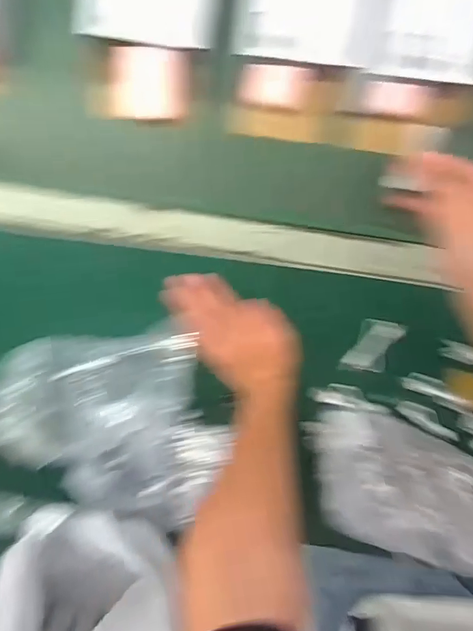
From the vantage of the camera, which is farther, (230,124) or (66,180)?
(66,180)

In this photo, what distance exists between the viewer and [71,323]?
30.02 inches

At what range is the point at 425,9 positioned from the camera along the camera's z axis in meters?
0.384

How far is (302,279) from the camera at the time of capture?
733 mm

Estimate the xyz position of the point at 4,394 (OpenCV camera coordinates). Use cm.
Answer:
(-26.0, 8.7, 47.3)

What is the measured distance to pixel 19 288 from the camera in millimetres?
707

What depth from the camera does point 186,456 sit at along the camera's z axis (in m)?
0.541

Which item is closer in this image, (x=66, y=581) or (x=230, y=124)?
(x=230, y=124)

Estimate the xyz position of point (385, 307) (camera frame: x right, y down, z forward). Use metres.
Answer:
(0.229, -0.014, 0.667)

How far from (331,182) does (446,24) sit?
6.59 inches

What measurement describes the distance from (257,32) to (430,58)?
166 mm

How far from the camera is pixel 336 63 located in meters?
0.405

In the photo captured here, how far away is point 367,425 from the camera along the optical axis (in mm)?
502

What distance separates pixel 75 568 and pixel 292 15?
4.800 feet

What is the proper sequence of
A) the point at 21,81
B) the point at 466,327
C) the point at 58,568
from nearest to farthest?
the point at 466,327 → the point at 21,81 → the point at 58,568

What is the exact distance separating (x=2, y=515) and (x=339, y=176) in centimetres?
153.8

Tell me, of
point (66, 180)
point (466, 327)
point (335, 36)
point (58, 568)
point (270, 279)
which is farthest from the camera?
point (58, 568)

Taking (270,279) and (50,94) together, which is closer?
(50,94)

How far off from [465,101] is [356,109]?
10.3 cm

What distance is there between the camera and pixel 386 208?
0.438 metres

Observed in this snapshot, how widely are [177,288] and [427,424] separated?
352mm

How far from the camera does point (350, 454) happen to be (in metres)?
0.494

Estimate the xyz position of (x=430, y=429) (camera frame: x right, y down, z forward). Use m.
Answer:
(0.240, 0.140, 0.542)
